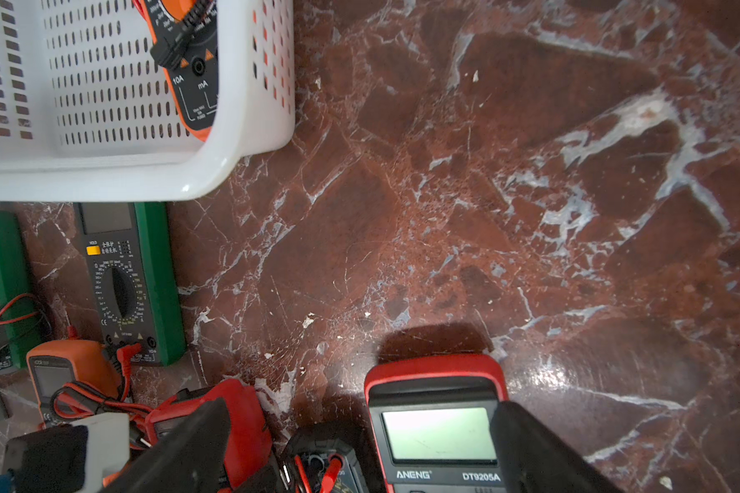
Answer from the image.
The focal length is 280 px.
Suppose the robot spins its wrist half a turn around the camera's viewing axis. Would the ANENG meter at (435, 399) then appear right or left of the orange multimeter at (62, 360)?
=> left
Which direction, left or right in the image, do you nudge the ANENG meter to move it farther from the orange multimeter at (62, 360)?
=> right
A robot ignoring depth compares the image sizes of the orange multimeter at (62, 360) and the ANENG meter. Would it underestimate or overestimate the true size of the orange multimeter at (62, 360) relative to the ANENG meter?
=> underestimate
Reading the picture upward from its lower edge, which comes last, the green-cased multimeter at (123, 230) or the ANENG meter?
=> the green-cased multimeter
